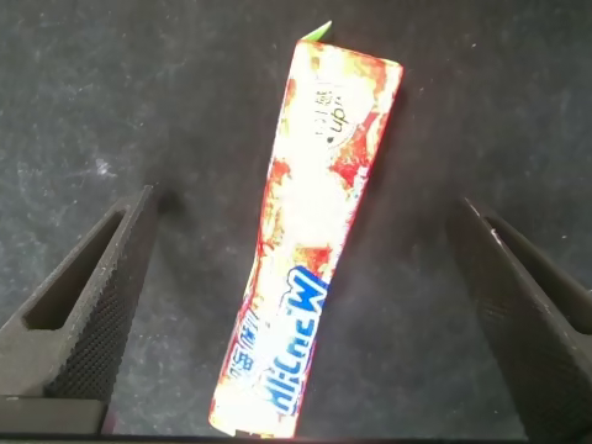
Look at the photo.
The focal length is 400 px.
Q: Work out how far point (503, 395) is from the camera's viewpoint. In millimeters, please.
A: 158 millimeters
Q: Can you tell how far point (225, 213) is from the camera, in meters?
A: 0.131 meters
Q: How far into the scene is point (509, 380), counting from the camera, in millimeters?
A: 98 millimeters
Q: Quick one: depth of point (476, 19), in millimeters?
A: 122 millimeters
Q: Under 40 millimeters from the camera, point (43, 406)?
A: no
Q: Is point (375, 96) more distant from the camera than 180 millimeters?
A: no
